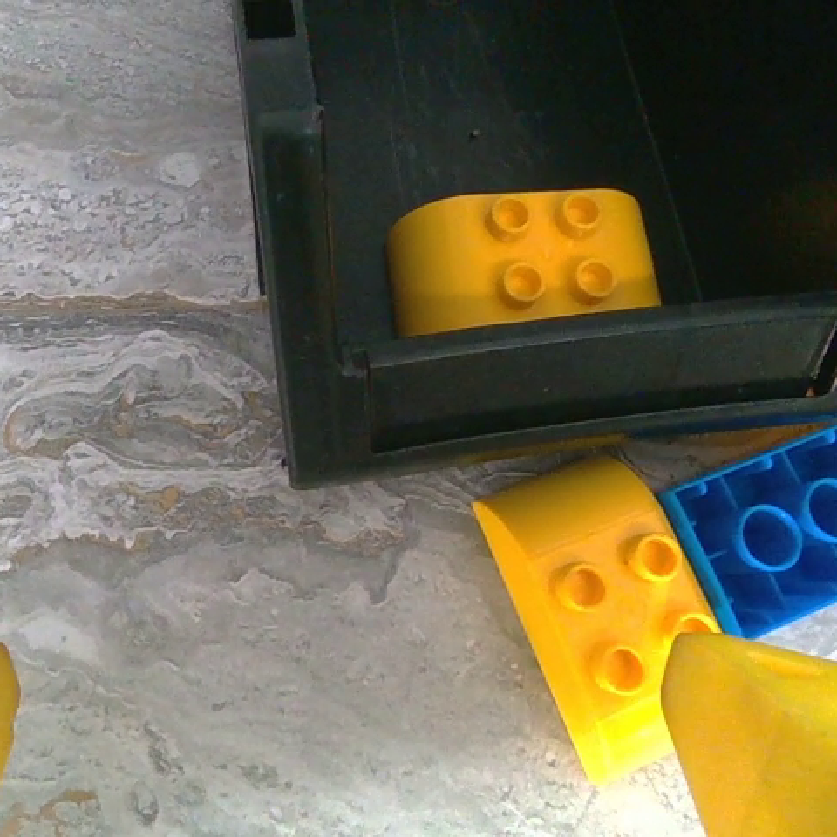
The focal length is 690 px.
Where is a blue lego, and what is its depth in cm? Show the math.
Pixel: (789, 532)
Endpoints: (765, 452), (825, 605)
Apparent size = √((825 − 765)² + (605 − 452)²) = 164 px
Actual size ≈ 3.2 cm
Distance from the camera = focal length × actual size ÷ apparent size = 690 × 3.2 ÷ 164 = 13.5 cm
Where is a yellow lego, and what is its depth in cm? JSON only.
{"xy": [588, 602], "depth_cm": 13.3}
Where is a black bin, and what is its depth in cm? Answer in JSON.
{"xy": [318, 349], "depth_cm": 11.4}
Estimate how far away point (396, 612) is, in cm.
15.0
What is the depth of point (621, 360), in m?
0.128
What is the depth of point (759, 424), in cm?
13.8
